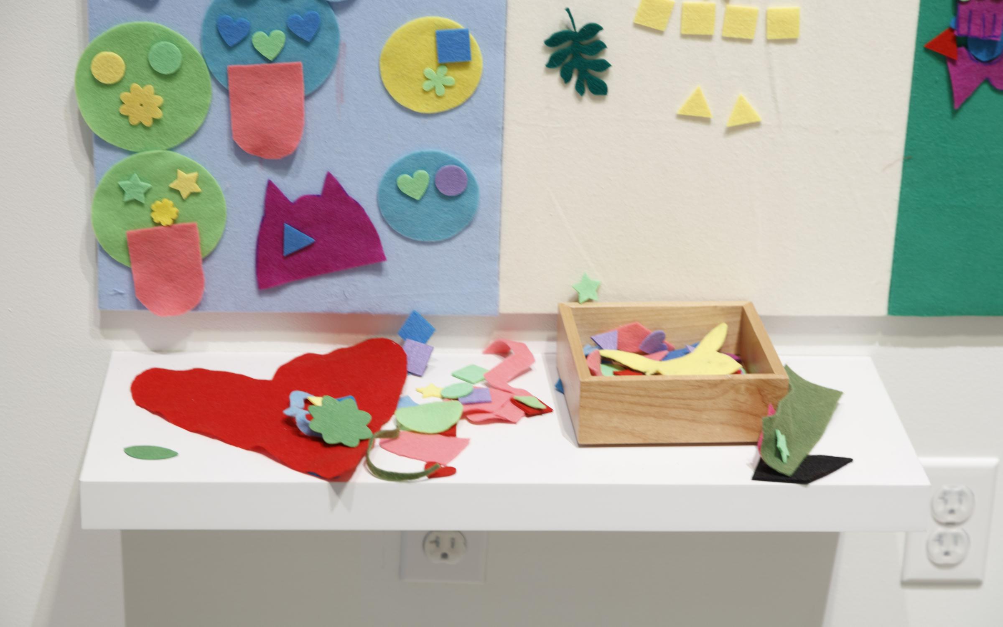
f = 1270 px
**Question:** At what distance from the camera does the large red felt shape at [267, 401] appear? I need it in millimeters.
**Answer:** 1026 millimetres

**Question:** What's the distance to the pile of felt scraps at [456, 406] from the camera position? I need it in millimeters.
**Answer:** 1028 millimetres

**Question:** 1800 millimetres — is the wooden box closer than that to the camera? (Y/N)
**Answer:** Y

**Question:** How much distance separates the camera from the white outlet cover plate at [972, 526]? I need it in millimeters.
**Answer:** 1201 millimetres

